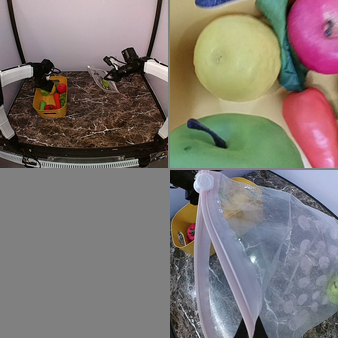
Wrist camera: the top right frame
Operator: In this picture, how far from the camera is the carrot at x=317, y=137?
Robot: Its depth is about 0.164 meters.
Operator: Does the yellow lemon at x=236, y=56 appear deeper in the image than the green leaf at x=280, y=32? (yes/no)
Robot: No
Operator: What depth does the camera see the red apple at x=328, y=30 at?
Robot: It's about 0.140 meters away.
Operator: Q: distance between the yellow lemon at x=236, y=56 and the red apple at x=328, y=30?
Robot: 0.071 meters
